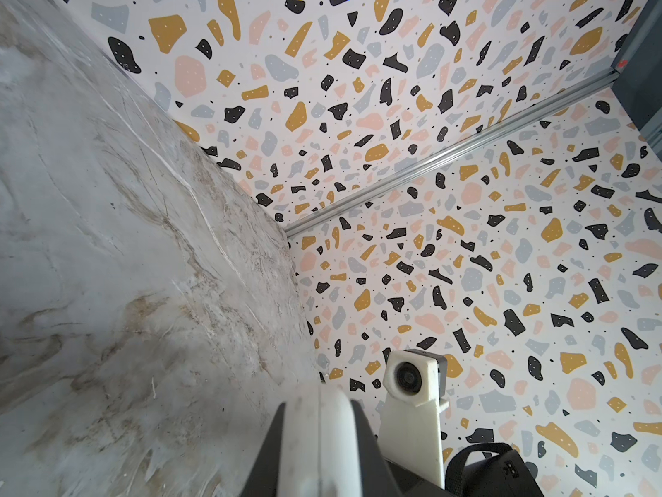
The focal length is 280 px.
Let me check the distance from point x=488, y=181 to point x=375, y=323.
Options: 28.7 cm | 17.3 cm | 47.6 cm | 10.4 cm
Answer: 47.6 cm
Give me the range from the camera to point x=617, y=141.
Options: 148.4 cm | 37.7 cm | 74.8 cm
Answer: 74.8 cm
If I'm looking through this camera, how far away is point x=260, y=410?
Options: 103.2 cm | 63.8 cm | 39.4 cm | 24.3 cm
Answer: 39.4 cm
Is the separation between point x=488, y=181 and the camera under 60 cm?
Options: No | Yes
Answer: No
